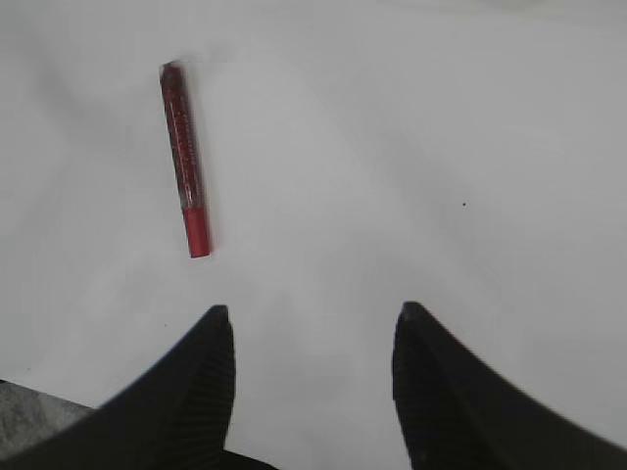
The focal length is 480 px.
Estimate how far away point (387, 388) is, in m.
0.307
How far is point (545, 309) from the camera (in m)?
0.286
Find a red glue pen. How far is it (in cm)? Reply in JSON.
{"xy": [184, 158], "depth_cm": 31.4}
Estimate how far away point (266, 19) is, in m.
0.314
